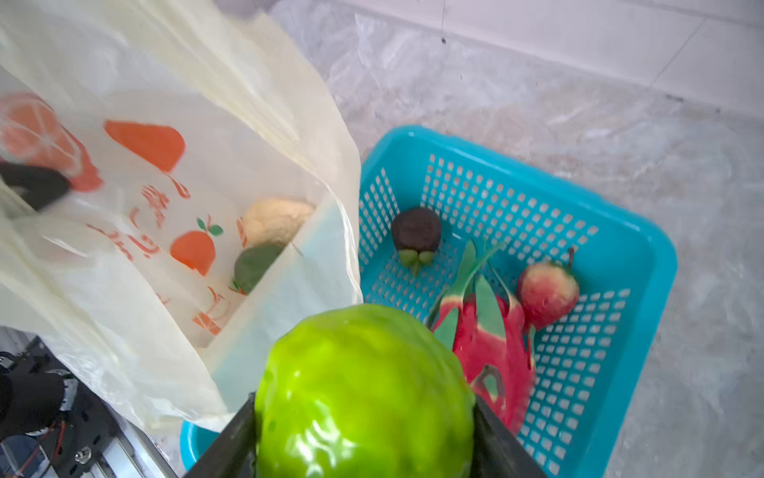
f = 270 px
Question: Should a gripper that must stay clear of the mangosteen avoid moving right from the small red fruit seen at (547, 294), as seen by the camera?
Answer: no

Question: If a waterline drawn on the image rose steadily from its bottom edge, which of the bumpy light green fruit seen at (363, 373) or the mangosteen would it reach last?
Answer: the mangosteen

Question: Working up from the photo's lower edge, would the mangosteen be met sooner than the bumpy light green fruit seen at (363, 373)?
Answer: no

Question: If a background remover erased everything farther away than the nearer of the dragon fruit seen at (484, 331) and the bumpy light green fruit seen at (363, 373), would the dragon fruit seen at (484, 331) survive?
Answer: no

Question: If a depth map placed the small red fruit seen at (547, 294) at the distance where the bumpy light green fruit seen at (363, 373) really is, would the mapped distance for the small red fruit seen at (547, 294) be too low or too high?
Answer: too low

